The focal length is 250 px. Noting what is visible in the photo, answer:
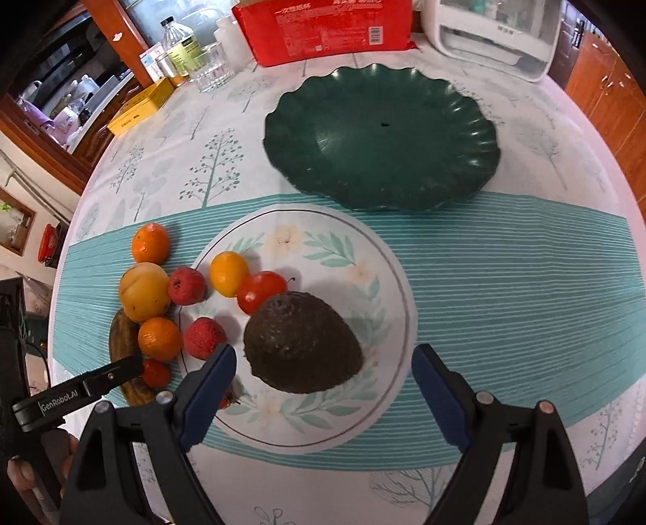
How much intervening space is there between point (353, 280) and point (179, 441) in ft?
0.494

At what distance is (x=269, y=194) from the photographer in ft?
0.710

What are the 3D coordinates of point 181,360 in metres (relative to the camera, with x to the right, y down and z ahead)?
(-0.126, 0.073, 0.184)

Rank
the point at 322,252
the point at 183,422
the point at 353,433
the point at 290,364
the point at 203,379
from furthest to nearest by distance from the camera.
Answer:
1. the point at 322,252
2. the point at 353,433
3. the point at 290,364
4. the point at 203,379
5. the point at 183,422

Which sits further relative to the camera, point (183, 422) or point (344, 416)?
point (344, 416)

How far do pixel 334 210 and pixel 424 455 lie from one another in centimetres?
20.7

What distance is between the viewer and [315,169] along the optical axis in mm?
198

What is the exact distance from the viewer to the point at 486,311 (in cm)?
15.6

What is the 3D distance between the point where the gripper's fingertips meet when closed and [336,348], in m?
0.006

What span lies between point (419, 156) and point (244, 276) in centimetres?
18.5

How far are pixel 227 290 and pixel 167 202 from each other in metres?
0.171

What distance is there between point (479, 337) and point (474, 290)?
0.118 ft

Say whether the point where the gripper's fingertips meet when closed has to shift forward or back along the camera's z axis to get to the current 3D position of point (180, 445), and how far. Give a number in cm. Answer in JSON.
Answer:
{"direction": "back", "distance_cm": 7.5}

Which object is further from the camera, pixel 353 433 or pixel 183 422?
pixel 353 433

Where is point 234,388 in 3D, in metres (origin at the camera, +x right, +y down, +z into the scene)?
(-0.070, 0.087, 0.171)

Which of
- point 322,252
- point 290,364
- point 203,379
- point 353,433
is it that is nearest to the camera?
point 203,379

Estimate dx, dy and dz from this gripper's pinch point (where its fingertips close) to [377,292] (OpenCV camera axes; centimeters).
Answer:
(3.8, -2.6, 4.6)

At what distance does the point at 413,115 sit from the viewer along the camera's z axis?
0.691 feet

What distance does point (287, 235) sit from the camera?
0.657 feet

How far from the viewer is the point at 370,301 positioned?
17.4 cm

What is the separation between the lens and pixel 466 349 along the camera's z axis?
152 millimetres

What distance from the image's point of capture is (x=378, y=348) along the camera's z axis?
0.537 feet

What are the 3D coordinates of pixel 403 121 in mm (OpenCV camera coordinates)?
(83, -163, 210)

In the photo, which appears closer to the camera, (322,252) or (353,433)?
(353,433)

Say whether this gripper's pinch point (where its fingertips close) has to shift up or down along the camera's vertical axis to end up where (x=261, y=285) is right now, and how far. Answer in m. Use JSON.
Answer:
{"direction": "up", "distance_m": 0.032}

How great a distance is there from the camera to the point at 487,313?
155mm
